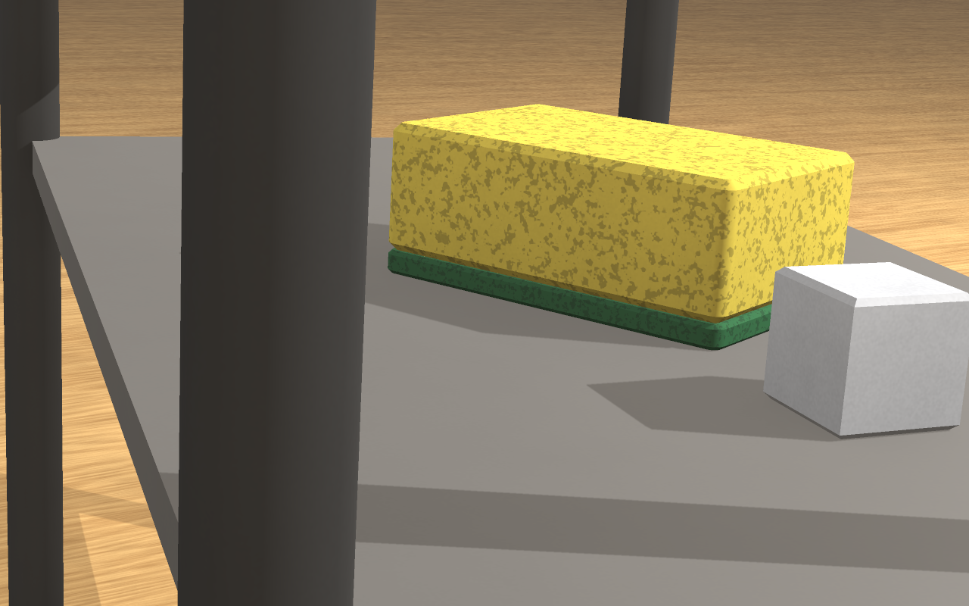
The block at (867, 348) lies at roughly 31.7 centimetres from the camera.
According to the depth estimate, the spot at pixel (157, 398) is 32.3 centimetres from the camera.
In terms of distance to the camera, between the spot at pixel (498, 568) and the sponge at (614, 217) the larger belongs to the sponge at (614, 217).
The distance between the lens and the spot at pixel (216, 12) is 17.0 centimetres.
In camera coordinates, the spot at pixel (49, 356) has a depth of 61.0 centimetres.
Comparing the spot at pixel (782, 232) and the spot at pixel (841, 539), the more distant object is the spot at pixel (782, 232).
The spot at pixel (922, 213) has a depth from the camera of 164.7 centimetres.
